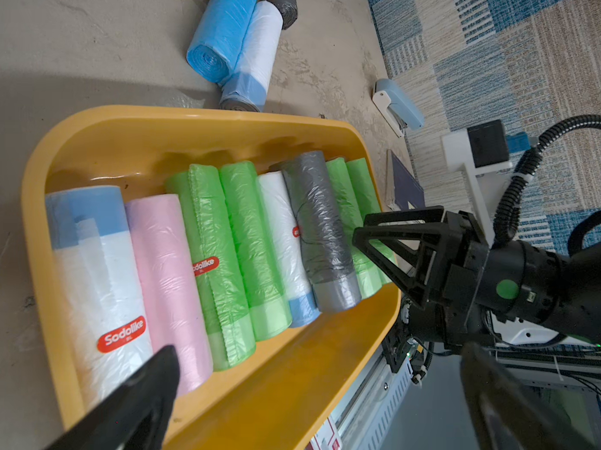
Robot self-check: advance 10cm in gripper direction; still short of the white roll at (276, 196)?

yes

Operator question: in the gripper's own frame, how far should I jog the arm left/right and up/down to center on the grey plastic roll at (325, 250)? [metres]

Move the gripper 0.003m to the right and 0.087m down.

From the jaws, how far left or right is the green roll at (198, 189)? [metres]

Just about 0.096m to the left.

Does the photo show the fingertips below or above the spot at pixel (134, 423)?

The fingertips appear above the spot at pixel (134, 423) in the photo.

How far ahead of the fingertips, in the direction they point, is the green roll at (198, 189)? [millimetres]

Approx. 140mm.

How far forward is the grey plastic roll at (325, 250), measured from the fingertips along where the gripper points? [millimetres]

That'd be 165mm.

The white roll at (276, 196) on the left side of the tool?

yes

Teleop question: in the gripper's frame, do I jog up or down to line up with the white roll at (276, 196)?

For pointing at the white roll at (276, 196), the required vertical shift in the end effector's frame is down.

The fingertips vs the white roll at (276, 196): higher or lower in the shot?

The fingertips are lower in the shot.

